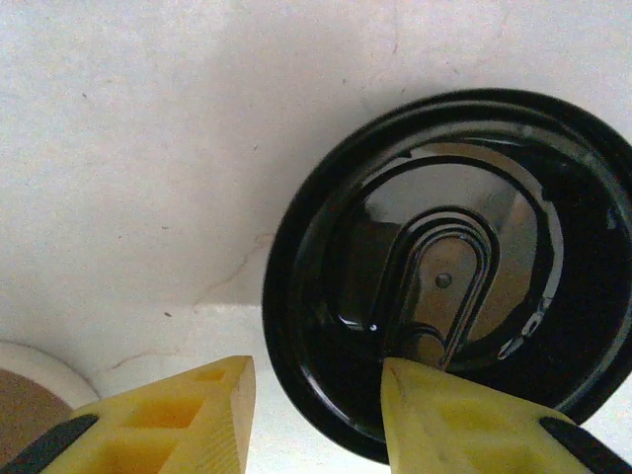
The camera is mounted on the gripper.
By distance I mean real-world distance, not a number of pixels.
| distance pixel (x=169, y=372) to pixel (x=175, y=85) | 8.2 centimeters |
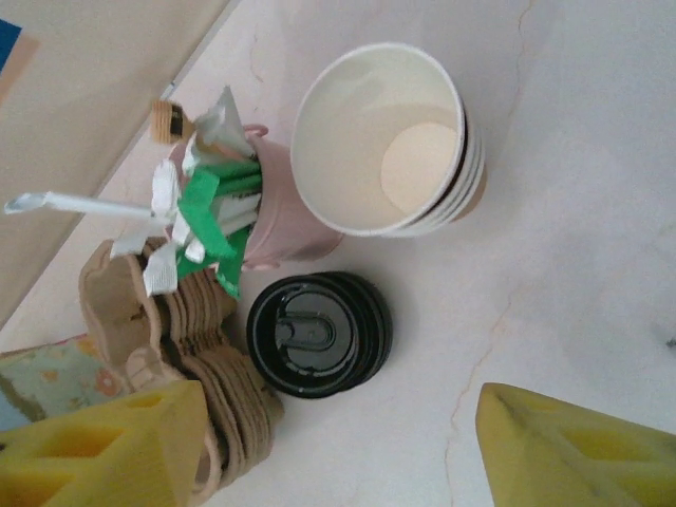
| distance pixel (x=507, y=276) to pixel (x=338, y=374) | 13.7 centimeters |
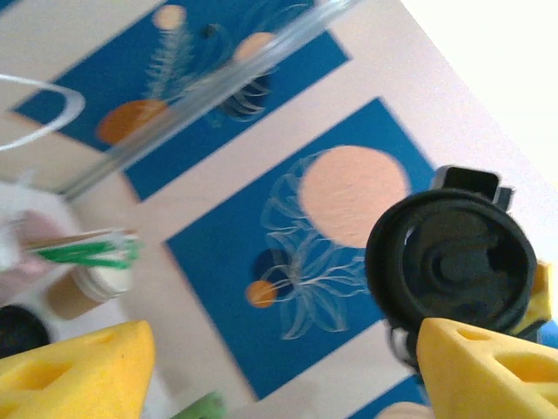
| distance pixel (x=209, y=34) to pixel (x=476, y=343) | 74.0 centimeters |
